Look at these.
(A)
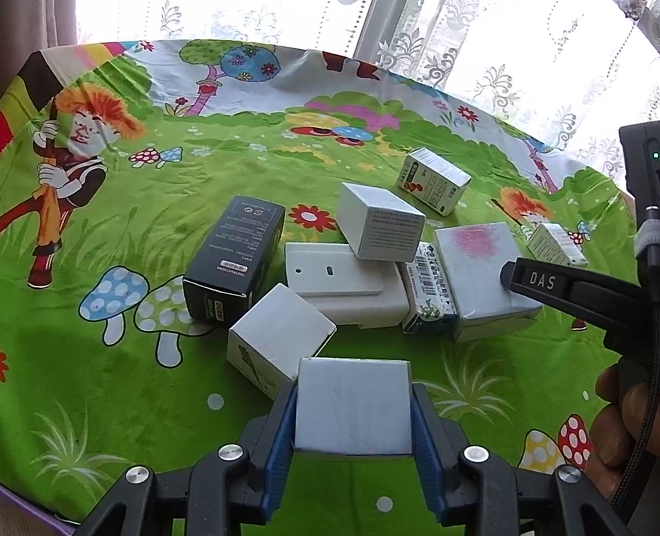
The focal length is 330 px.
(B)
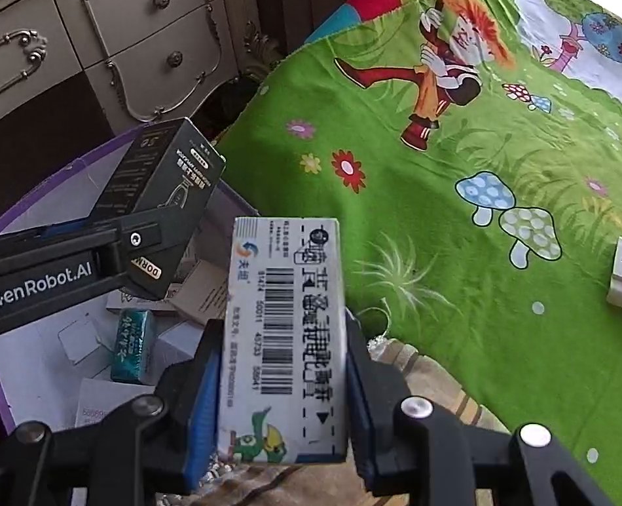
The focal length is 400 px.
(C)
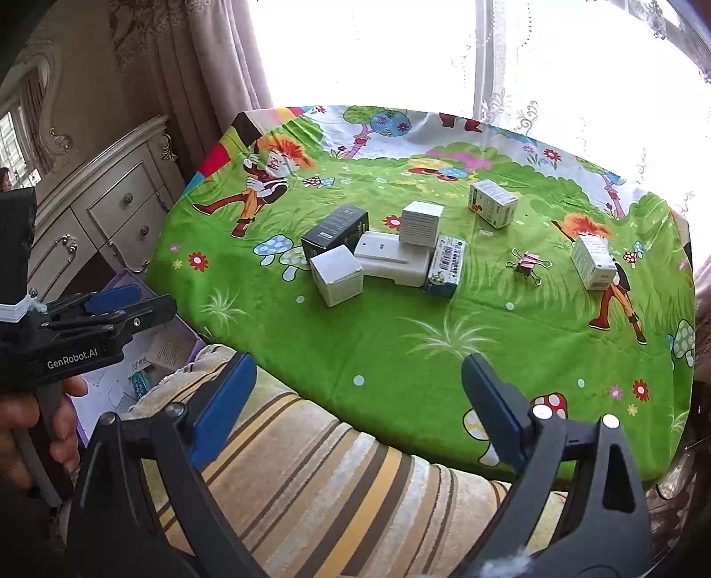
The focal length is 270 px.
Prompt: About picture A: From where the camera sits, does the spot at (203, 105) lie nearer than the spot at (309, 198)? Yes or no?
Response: no

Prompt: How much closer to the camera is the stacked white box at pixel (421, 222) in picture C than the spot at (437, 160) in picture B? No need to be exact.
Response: 0.04 m

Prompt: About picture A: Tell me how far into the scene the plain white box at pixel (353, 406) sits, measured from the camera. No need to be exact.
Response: 0.10 m

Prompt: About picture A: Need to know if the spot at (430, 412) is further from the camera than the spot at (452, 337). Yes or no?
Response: no

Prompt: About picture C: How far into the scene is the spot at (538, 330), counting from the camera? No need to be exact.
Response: 0.24 m

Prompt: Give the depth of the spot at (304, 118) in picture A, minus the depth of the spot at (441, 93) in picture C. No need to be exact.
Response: -0.15 m

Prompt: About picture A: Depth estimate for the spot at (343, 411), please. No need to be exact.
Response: 0.10 m

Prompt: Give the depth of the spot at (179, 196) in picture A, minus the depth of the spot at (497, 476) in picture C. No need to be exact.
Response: 0.10 m

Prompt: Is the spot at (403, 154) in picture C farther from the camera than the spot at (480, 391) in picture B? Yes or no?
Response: yes

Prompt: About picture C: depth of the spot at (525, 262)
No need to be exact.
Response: 0.28 m

